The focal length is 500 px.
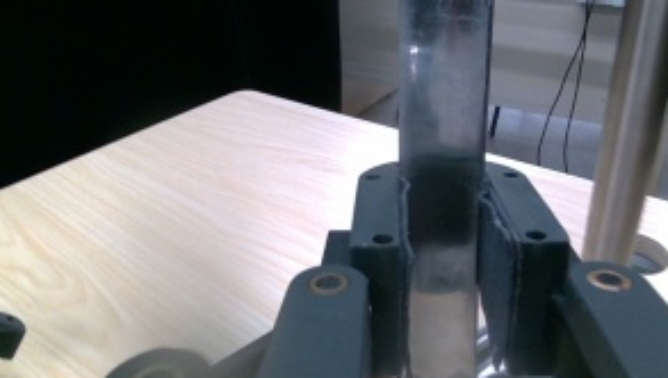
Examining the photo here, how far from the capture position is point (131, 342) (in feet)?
1.13

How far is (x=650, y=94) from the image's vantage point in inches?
5.65

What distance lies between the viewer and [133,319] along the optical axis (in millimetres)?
363

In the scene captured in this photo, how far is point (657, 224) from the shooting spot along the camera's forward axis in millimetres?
370

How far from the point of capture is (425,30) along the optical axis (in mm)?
83

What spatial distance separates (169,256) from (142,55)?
3.033 feet

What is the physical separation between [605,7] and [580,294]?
1.33m

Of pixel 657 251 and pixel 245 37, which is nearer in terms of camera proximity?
pixel 657 251

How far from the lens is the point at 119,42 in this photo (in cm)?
116.0

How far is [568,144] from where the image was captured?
4.981ft

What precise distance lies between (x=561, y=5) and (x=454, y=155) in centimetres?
134.3

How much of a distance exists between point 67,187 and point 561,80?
1218 mm

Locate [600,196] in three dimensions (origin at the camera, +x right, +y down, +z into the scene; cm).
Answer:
(9.7, 0.3, 17.0)

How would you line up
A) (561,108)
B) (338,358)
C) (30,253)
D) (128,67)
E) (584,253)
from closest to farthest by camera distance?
1. (338,358)
2. (584,253)
3. (30,253)
4. (128,67)
5. (561,108)

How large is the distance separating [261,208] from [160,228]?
87mm

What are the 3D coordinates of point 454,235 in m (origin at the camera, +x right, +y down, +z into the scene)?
(0.022, 0.009, 0.089)

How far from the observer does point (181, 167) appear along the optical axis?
0.55 meters

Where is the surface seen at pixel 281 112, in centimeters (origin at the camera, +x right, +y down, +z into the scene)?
(-6.5, -9.8, 64.5)

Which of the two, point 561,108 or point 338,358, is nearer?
point 338,358

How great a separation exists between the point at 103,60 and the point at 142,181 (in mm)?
732

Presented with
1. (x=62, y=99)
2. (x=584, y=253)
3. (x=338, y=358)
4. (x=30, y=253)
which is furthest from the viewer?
(x=62, y=99)

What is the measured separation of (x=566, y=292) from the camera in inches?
2.68
